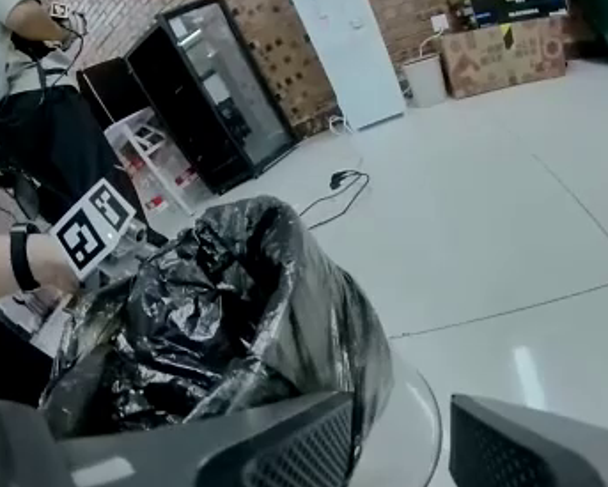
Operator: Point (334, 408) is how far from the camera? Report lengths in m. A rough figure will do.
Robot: Roughly 0.09 m.
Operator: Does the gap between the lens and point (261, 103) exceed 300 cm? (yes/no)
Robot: No.
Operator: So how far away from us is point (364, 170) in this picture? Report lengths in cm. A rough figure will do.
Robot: About 94 cm from the camera.
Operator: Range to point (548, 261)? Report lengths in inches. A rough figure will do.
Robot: Somewhere near 12 in.
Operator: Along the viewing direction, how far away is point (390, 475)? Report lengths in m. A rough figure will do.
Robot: That's 0.25 m.
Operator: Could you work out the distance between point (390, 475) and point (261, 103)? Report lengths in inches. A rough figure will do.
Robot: Straight line: 72 in.
